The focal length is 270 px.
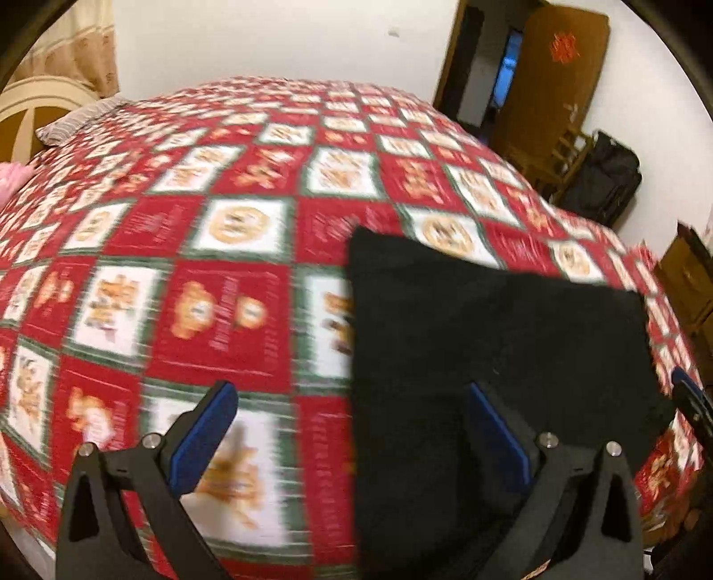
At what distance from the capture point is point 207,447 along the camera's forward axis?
78 mm

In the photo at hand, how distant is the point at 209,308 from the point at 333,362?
0.09 m

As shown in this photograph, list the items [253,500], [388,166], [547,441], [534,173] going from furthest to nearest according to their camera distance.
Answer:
[534,173]
[388,166]
[253,500]
[547,441]

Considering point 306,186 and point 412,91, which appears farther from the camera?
point 412,91

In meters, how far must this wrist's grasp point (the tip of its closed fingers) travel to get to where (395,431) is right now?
0.04

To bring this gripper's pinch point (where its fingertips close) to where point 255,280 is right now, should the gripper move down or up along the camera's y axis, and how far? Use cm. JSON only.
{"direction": "up", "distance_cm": 5.1}

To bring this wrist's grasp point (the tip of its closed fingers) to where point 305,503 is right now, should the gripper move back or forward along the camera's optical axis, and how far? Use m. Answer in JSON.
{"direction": "back", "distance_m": 0.021}

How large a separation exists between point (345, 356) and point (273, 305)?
0.06 meters

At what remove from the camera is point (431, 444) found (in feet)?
0.42

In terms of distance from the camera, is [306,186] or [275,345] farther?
[306,186]

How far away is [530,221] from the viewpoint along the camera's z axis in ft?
1.03

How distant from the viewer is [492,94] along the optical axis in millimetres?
2721

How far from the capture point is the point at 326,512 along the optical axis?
10.8cm

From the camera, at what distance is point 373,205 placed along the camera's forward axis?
266 millimetres

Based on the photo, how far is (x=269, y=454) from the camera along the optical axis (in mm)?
123

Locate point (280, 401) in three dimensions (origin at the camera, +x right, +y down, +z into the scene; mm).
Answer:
(-38, 54, 141)

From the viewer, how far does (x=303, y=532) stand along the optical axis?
100mm

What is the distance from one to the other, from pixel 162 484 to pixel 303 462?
0.09 metres

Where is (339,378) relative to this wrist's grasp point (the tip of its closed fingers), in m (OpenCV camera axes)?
(-0.005, 0.009, 0.024)

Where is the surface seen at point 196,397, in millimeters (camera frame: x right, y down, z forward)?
(-88, 54, 133)

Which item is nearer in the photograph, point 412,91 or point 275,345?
point 275,345

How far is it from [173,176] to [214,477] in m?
0.34

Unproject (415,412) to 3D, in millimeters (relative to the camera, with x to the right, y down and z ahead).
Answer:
(36, 60, 138)

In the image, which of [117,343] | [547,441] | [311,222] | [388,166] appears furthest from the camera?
[388,166]

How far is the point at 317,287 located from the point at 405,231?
10.5 centimetres

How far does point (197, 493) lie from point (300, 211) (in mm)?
240

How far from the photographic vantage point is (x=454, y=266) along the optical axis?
21.2 cm
